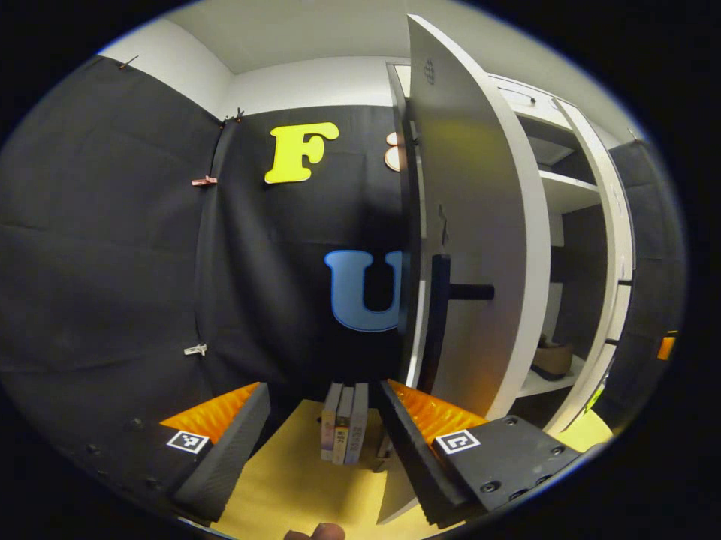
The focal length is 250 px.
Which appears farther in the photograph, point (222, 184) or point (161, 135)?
point (222, 184)

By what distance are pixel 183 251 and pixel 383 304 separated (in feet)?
2.424

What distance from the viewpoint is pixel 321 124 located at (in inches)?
32.67

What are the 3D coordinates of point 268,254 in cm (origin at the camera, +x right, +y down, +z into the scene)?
(-33.5, -6.6, 83.1)

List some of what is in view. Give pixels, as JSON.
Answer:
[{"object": "shoe cabinet", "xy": [584, 196]}, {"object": "dark handle", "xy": [438, 322]}, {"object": "white shelf", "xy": [539, 382]}]

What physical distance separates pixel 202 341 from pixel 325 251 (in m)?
0.608

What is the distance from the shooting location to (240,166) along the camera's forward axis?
81.2 centimetres

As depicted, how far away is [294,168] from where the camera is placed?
2.721 feet

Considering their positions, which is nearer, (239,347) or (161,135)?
(161,135)

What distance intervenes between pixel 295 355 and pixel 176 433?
866 mm

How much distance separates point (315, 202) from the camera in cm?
83.6

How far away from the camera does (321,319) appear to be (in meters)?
0.845

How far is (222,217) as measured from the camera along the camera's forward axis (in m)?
0.788

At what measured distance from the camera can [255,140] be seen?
0.822 meters

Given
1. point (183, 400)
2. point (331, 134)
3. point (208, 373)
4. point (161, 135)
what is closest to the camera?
point (161, 135)

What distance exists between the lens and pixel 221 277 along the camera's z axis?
2.572ft

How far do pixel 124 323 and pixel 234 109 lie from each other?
3.961 feet

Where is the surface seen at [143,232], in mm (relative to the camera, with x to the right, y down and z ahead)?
(-616, -132, 471)
